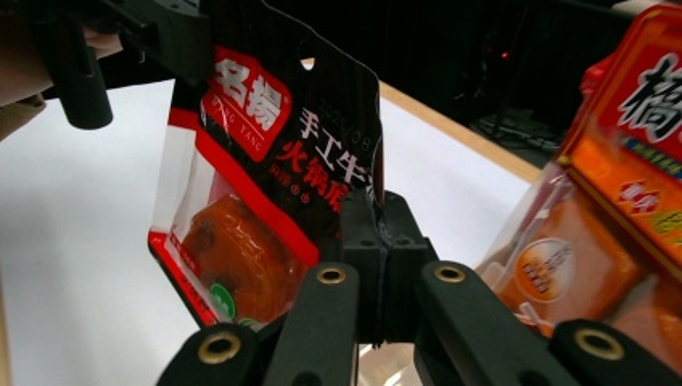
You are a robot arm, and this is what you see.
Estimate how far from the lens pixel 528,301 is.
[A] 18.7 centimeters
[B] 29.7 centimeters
A
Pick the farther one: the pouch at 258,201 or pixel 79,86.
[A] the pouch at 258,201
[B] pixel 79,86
B
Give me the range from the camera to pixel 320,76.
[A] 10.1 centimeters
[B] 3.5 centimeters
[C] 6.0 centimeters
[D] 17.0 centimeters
A
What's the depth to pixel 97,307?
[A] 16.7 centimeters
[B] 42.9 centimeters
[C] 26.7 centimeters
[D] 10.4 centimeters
C
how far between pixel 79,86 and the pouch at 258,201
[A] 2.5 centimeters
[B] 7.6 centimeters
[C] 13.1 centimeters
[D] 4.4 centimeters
C
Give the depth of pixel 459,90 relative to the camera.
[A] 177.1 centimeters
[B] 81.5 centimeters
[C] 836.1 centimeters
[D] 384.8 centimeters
A
